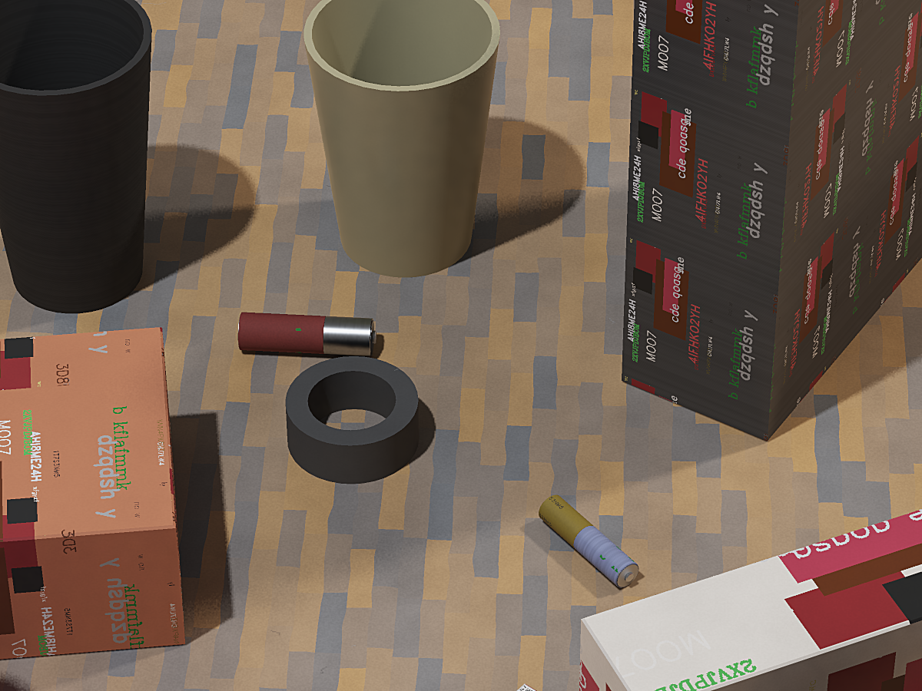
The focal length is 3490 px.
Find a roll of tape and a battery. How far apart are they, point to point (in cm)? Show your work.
Roll of tape: pixel (352, 447), depth ~ 124.7 cm
Battery: pixel (588, 540), depth ~ 122.3 cm
Offset in the image plane ~ 9.0 cm
Depth offset = 124.7 - 122.3 = 2.4 cm
Total distance = sqrt(offset in the image plane**2 + depth offset**2) = sqrt(9.0**2 + 2.4**2) = 9.3 cm
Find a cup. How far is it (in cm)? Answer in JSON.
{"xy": [74, 149], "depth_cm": 126.9}
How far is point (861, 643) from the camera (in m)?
1.149
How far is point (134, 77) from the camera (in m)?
1.266
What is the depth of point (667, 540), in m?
1.237
